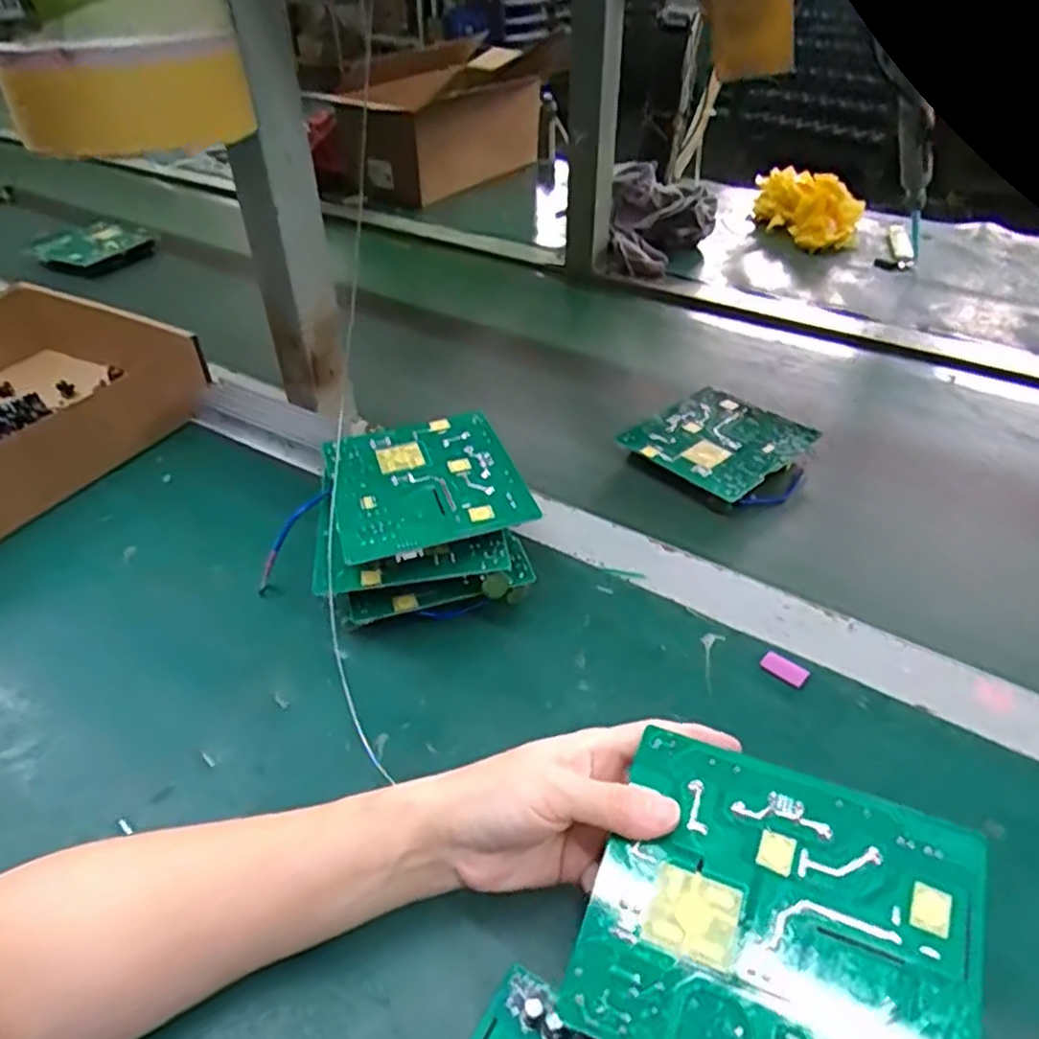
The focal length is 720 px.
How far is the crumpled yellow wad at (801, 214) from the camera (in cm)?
98.5
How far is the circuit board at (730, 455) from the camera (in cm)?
58.6
